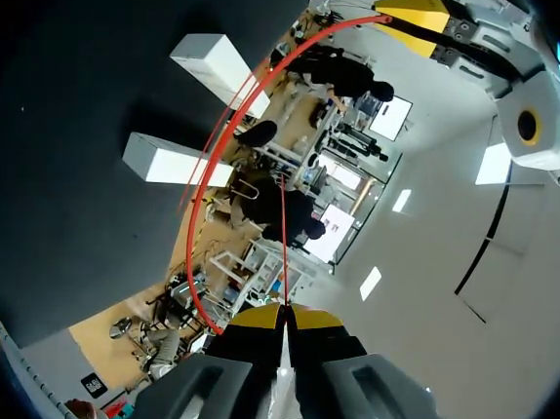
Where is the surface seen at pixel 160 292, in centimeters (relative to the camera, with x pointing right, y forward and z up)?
(-150.2, 210.0, -102.3)

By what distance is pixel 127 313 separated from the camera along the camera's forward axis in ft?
5.160

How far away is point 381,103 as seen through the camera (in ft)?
6.874

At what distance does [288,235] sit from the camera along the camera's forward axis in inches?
70.12

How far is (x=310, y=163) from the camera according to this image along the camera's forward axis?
77.97 inches

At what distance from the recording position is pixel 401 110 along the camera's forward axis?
1969 mm

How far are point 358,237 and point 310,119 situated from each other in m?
3.889

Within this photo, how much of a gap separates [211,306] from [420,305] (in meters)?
2.659

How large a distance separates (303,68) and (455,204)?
2487mm

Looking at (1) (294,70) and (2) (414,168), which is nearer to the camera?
(1) (294,70)

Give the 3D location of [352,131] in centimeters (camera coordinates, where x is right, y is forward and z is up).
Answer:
(144.6, 374.2, 158.9)

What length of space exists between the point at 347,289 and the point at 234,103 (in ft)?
15.558

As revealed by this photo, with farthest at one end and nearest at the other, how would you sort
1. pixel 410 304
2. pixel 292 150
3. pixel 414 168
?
1. pixel 414 168
2. pixel 292 150
3. pixel 410 304

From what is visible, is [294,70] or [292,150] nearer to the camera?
[294,70]

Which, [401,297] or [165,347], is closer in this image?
[165,347]

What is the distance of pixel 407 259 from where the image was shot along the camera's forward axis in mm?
2658

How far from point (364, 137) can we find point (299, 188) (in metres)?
2.492

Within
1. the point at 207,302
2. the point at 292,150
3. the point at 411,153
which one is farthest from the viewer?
the point at 411,153

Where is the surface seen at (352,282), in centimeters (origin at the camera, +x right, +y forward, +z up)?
(170.3, 440.8, -170.3)

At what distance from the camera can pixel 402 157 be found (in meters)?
5.294

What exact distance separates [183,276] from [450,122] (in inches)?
194.19

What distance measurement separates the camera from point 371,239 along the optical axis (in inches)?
196.79

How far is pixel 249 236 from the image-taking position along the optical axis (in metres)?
4.554
